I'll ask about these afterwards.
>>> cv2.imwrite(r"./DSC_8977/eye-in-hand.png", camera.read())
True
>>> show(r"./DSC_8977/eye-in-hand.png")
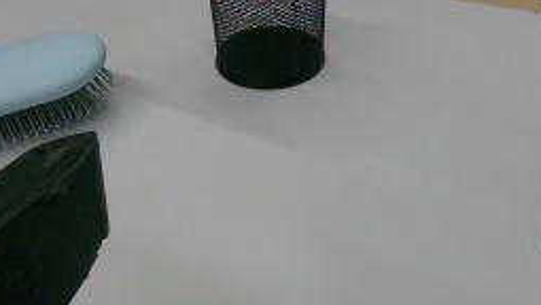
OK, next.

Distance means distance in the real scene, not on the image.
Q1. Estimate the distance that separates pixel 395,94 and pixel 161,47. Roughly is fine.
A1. About 189 millimeters

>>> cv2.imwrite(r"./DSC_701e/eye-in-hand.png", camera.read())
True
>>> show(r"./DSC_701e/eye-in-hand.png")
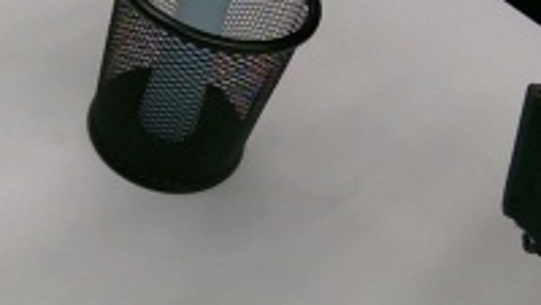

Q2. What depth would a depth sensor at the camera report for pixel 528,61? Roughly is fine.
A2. About 483 millimeters

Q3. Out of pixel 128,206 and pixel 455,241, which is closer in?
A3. Pixel 128,206

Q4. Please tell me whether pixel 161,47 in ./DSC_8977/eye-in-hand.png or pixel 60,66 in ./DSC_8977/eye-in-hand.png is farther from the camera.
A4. Pixel 161,47 in ./DSC_8977/eye-in-hand.png

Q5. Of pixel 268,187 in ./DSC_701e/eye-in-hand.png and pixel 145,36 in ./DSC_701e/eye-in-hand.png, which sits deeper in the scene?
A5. Pixel 268,187 in ./DSC_701e/eye-in-hand.png

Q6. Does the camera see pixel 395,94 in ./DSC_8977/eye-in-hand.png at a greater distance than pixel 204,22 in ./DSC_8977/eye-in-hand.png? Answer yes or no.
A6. No

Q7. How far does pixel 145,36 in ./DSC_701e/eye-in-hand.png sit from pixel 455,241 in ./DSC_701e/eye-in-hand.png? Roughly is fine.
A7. About 201 millimeters

